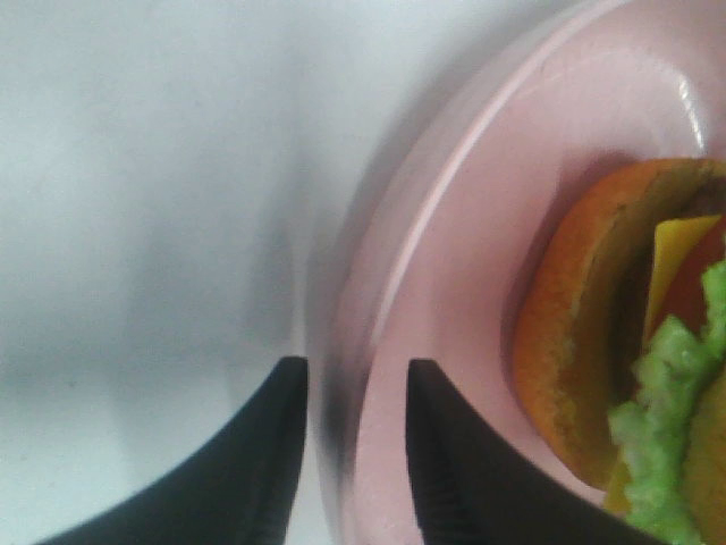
[request] For the next grasp on the pink plate @ (x=454, y=227), shift left or shift right?
[reply] right
[request] For the next grasp on the burger @ (x=635, y=375), shift left or shift right?
[reply] right
[request] What is the remaining forward travel for the fingers to reach the pink plate @ (x=454, y=227) in mm? Roughly is fine. Number only.
[reply] 35
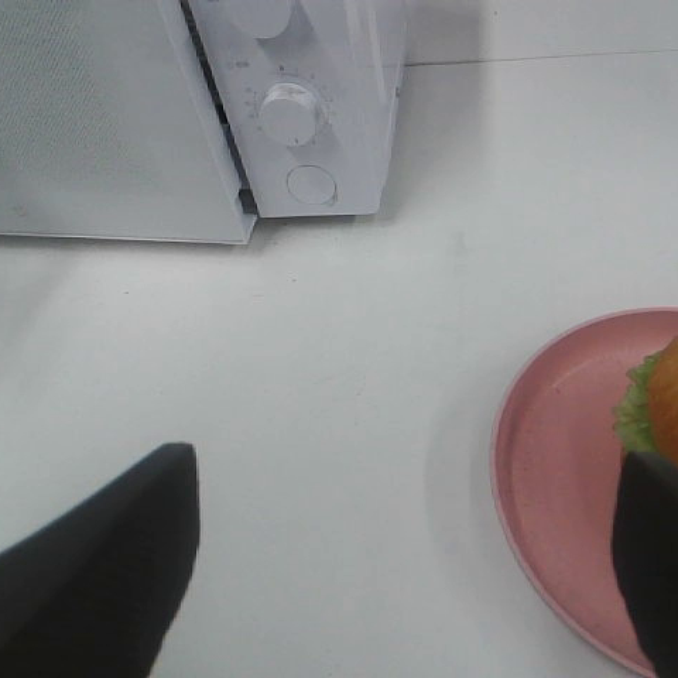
[request] For the next grasp on the pink plate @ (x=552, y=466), shift left or shift right?
[reply] right
[request] What is the remaining forward travel for the fingers to reach the pink plate in mm? Roughly is fine. Number only.
[reply] 225
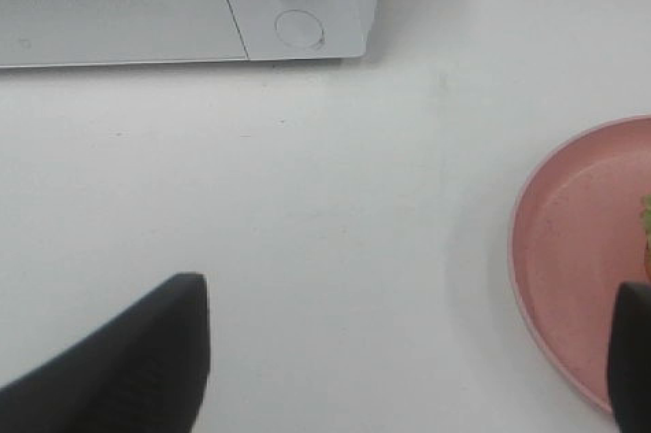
[request] For the next grasp on the round pink plate @ (x=580, y=215), shift left or shift right?
[reply] right
[request] What is the remaining forward travel for the fingers to reach the round pink plate @ (x=580, y=215) in mm? Roughly is fine. Number only.
[reply] 274
